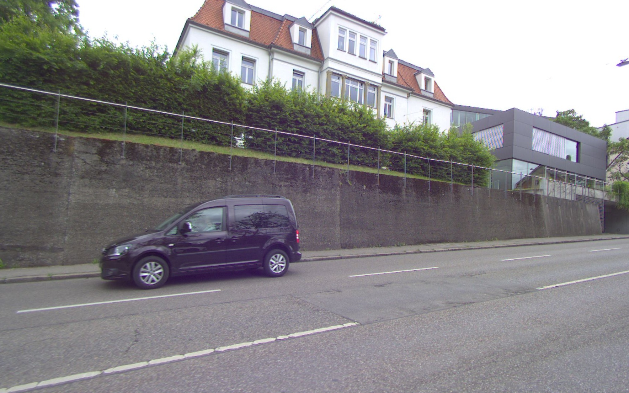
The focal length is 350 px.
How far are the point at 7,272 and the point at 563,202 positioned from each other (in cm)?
2797

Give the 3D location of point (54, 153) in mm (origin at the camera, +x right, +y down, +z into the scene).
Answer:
(-6908, -1087, 9282)

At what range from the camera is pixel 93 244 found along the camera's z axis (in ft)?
30.9

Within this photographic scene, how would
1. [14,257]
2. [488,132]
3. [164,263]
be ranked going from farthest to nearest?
[488,132] → [14,257] → [164,263]

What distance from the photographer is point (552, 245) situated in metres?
15.2

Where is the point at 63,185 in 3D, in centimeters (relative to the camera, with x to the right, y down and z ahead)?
(-667, -29, 928)

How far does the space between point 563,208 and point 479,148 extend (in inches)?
264

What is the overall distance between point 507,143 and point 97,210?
1256 inches

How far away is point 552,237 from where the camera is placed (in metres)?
19.1

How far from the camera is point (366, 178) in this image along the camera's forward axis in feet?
48.3

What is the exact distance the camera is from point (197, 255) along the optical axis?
725 cm

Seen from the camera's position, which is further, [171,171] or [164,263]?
[171,171]

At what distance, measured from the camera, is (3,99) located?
1131cm

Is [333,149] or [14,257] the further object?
[333,149]

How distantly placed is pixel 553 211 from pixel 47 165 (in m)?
25.9

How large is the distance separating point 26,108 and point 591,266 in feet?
57.7

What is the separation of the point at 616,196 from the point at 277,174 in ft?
105

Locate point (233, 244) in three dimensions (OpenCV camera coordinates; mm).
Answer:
(-1777, 1004, 7630)

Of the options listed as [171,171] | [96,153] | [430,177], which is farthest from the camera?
[430,177]

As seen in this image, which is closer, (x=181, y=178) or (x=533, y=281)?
(x=533, y=281)

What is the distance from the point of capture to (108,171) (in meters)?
9.84

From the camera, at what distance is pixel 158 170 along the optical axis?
34.4ft

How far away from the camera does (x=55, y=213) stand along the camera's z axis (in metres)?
9.08
